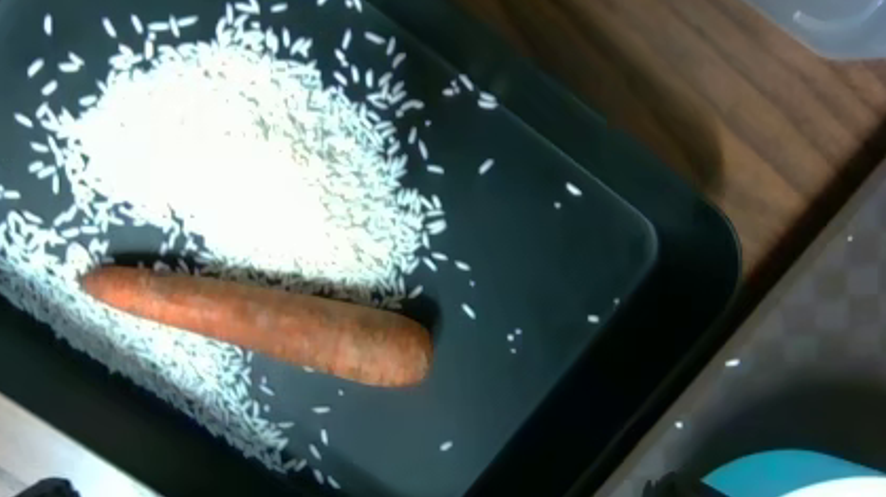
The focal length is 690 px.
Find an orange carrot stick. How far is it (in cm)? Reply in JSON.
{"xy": [259, 318], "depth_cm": 24.1}
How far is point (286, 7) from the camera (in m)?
0.240
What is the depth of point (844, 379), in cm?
26.8
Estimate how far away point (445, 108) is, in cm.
24.7
